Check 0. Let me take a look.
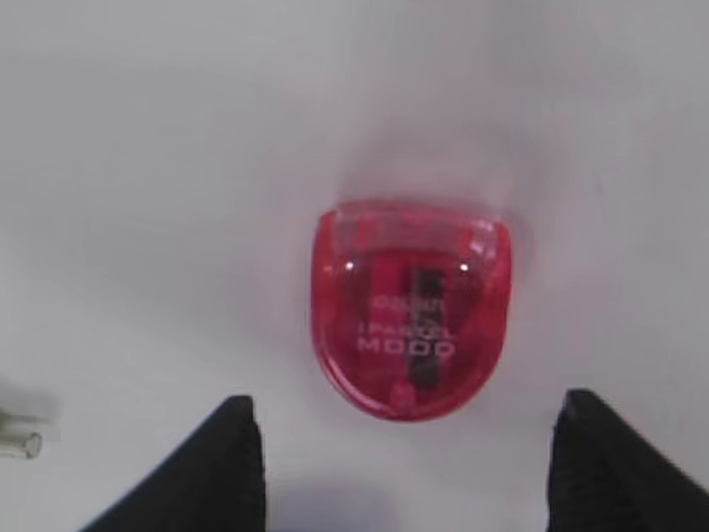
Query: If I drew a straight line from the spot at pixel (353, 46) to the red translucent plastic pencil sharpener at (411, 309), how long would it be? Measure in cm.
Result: A straight line from the spot at pixel (353, 46) to the red translucent plastic pencil sharpener at (411, 309) would be 4.8cm long.
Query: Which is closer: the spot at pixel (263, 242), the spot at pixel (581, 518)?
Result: Depth-wise, of the spot at pixel (263, 242) and the spot at pixel (581, 518), the nearer is the spot at pixel (581, 518).
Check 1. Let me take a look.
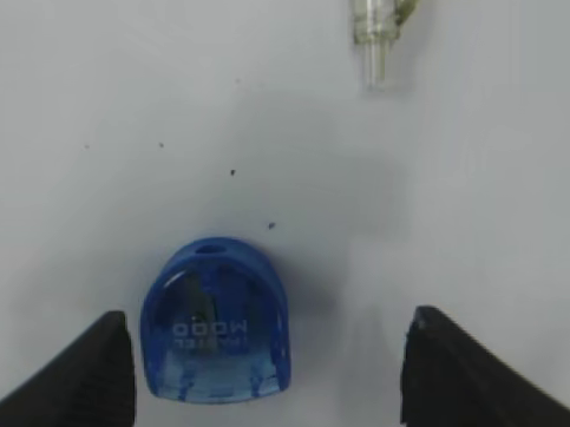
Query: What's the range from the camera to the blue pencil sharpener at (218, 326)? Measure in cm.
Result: The z-distance from the camera to the blue pencil sharpener at (218, 326) is 13.9cm.
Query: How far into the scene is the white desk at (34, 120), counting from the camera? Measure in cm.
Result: The white desk at (34, 120) has a depth from the camera of 14.7cm.
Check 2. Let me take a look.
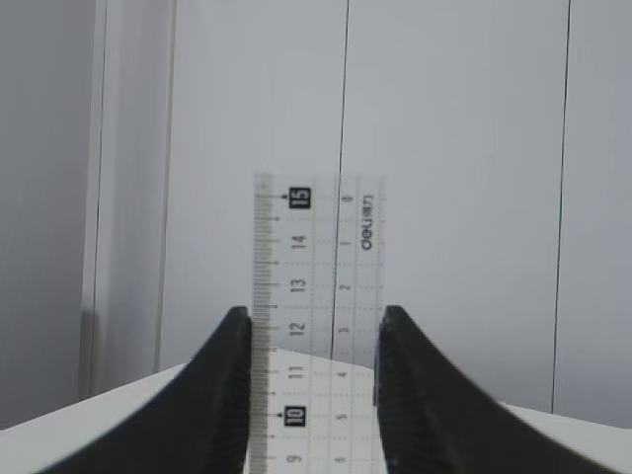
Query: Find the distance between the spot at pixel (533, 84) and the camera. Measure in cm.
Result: The spot at pixel (533, 84) is at a depth of 82.9cm.
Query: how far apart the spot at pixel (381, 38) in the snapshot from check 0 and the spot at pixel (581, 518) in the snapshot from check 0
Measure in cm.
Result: Measured in 3D, the distance from the spot at pixel (381, 38) in the snapshot from check 0 to the spot at pixel (581, 518) in the snapshot from check 0 is 8.6cm.
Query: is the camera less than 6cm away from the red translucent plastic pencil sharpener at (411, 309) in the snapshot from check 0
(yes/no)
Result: no
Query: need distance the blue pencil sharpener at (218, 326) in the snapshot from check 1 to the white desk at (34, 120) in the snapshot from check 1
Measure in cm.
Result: The 3D distance between the blue pencil sharpener at (218, 326) in the snapshot from check 1 and the white desk at (34, 120) in the snapshot from check 1 comes to 7.0cm.
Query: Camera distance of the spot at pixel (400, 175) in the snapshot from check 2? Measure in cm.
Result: From the lens, the spot at pixel (400, 175) in the snapshot from check 2 is about 93.0cm away.
